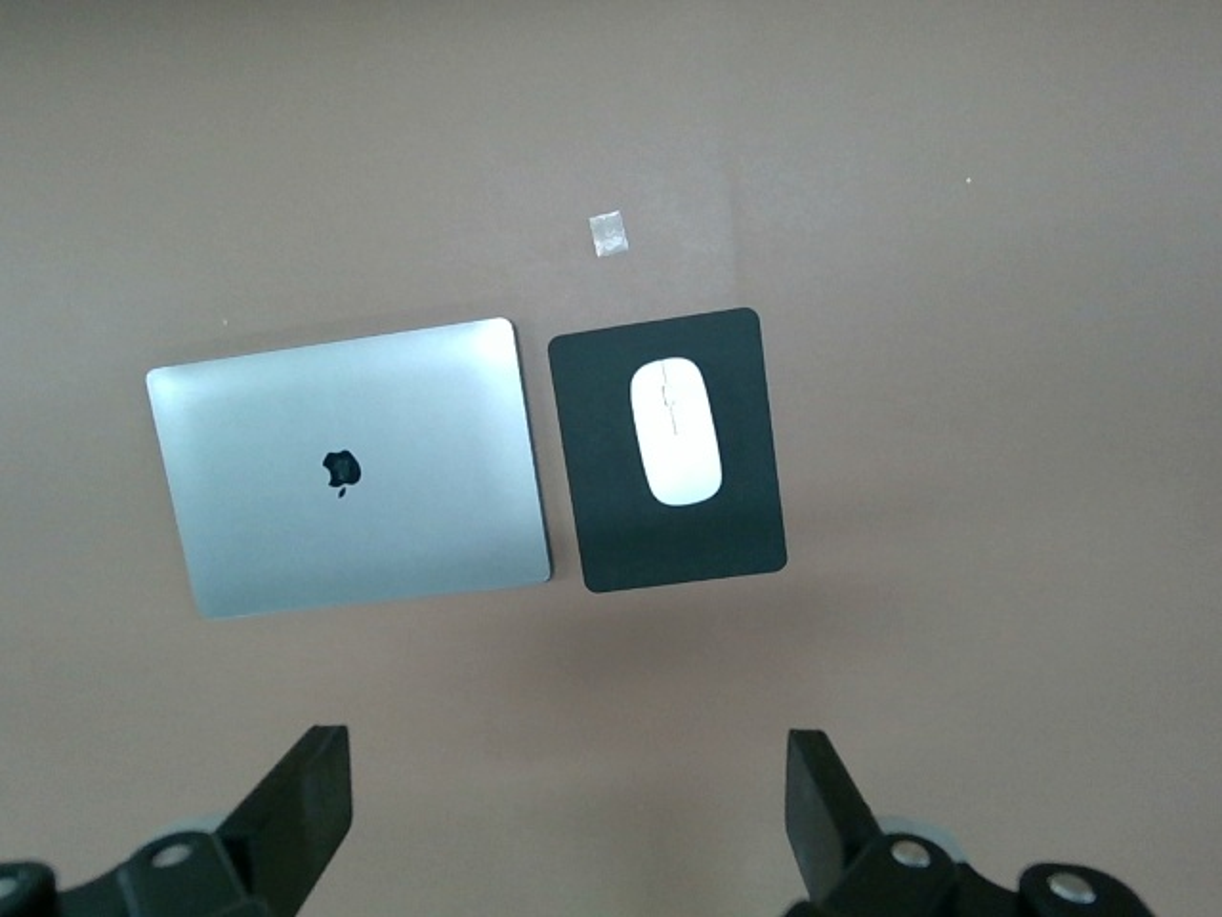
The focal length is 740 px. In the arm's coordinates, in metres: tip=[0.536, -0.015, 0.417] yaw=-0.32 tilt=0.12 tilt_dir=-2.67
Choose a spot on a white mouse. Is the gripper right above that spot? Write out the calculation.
White mouse: pixel (676, 438)
Where the gripper would land: (650, 451)
Error right in the picture ≈ 0.021 m
Error up in the picture ≈ 0.009 m
Picture right, in the arm's axes = (cos(yaw), sin(yaw)) = (cos(-0.32), sin(-0.32)) = (0.949, -0.315)
Picture up, in the arm's axes = (-sin(yaw), cos(yaw)) = (0.315, 0.949)
Move = error right × picture right + error up × picture up = 0.021 × (0.949, -0.315) + 0.009 × (0.315, 0.949) = (0.023, 0.002) m
New position = tip + move = (0.536, -0.015) + (0.023, 0.002) = (0.559, -0.013) m
Distance to move = √(0.023² + 0.002²) = 0.023 m
Lined up (within 0.02 m)? 0.023 ≥ 0.02, so no
